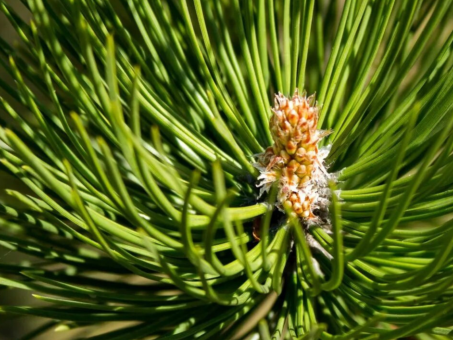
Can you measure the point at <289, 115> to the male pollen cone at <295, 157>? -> 0.9 cm
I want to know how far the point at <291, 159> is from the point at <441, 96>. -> 3.2 cm
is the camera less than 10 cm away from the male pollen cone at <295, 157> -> no
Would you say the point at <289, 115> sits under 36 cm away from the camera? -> yes
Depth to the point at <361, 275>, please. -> 16.1 cm
